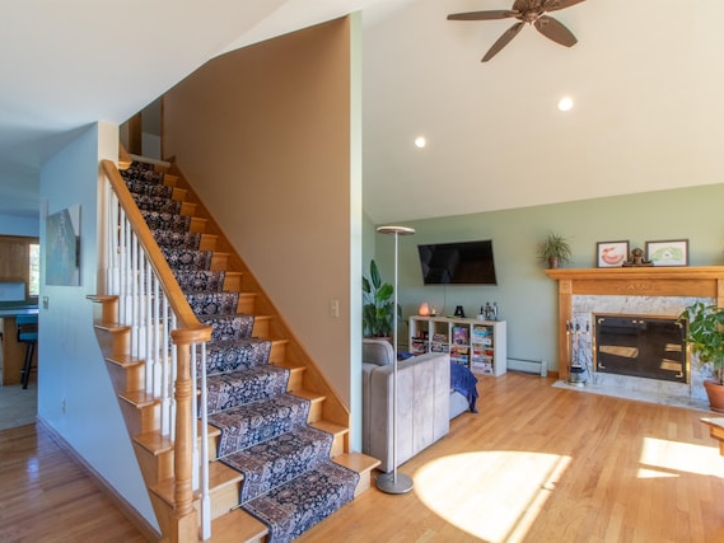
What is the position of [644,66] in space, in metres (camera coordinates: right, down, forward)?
(2.66, -1.93, 3.60)

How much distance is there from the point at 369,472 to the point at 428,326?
415 centimetres

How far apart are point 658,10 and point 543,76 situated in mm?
959

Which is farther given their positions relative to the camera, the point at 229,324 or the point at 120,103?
the point at 229,324

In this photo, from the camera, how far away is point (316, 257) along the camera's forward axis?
2.98m

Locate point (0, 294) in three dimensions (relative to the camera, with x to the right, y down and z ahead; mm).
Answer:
(-6016, 380, 6377)

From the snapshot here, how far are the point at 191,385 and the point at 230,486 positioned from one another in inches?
28.7

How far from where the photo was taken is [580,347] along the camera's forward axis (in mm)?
5144

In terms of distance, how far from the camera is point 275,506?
2.11 m

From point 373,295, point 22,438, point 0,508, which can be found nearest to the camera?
point 0,508

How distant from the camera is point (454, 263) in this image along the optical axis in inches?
245

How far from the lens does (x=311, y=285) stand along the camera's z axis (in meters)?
3.04

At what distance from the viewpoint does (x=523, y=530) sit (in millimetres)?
2157

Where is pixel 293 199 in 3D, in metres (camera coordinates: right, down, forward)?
(-0.57, -0.61, 3.19)

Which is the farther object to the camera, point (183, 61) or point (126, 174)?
point (126, 174)

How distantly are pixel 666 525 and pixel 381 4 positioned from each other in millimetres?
4170

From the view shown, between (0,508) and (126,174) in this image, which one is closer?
(0,508)

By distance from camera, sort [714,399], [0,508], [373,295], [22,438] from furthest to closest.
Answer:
1. [373,295]
2. [714,399]
3. [22,438]
4. [0,508]

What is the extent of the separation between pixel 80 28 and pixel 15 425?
3859 millimetres

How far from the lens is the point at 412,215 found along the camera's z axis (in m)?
6.71

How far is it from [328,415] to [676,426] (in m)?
3.37

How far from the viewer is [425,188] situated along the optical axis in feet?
19.5

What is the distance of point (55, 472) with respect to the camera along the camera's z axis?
2817 mm
